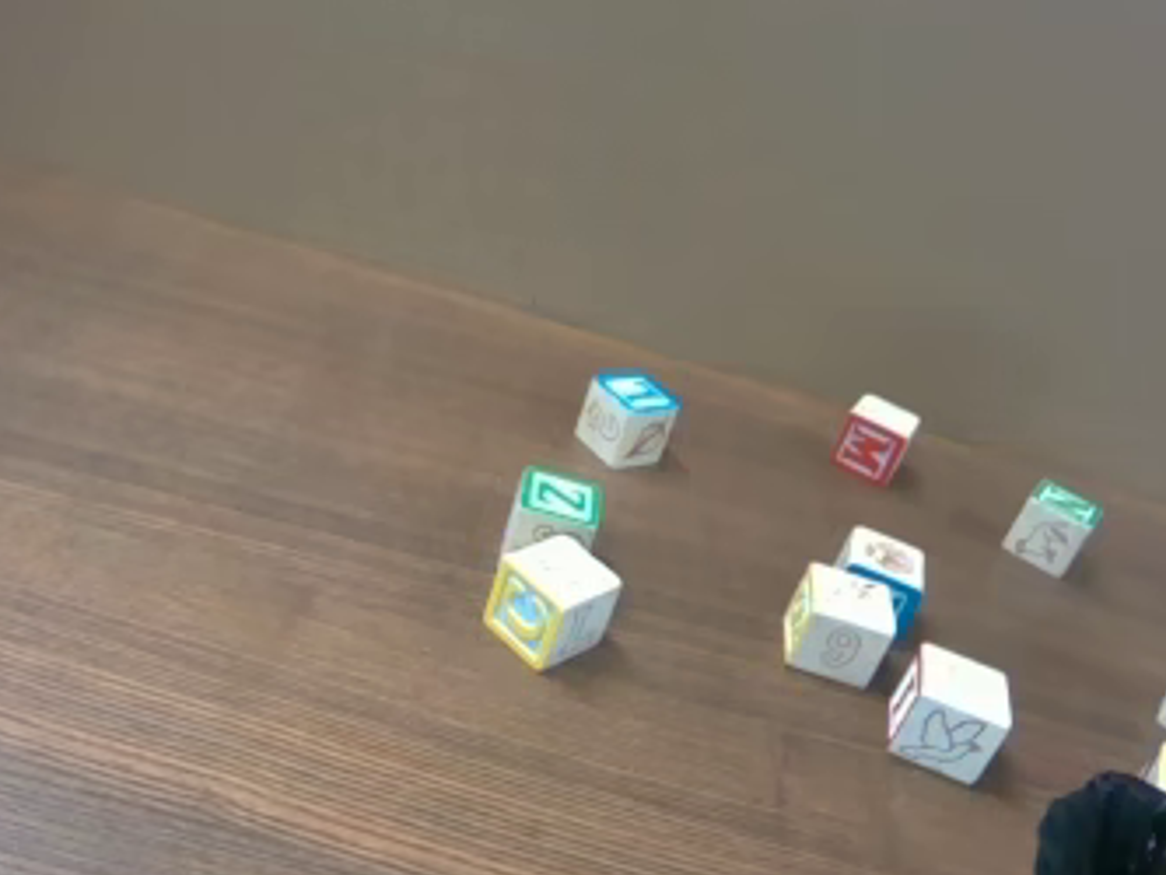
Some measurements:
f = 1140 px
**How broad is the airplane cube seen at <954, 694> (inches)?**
1.4

